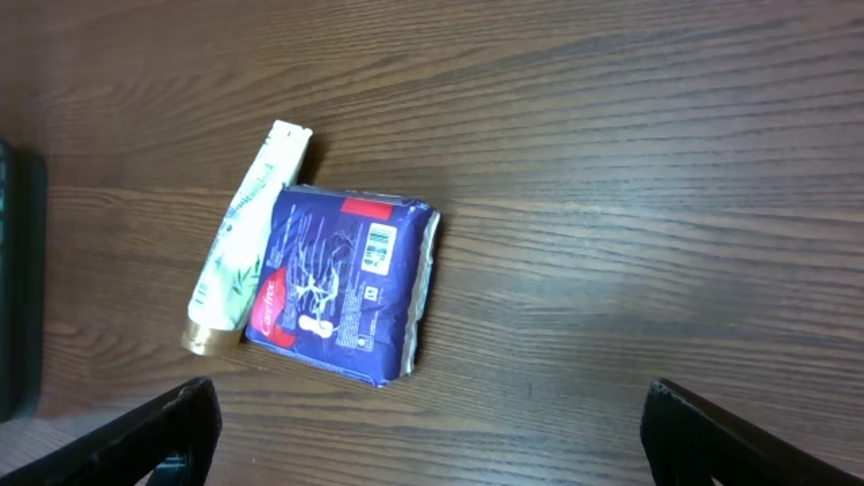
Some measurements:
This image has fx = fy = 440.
Input: Is the purple pack at (346,269) right of the gripper or left of it? Tell me briefly.
Output: My answer: left.
Input: Along the approach axis only, how far from the fingertips to the purple pack at (346,269), in inches? Tell me briefly.
Output: About 7.6 in, forward only.
